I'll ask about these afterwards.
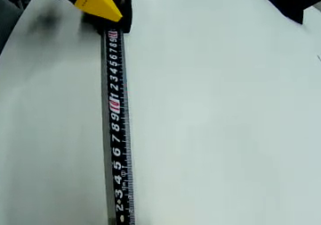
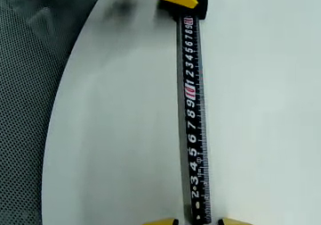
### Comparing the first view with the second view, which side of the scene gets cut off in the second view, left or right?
right

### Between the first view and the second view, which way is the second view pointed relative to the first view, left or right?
left

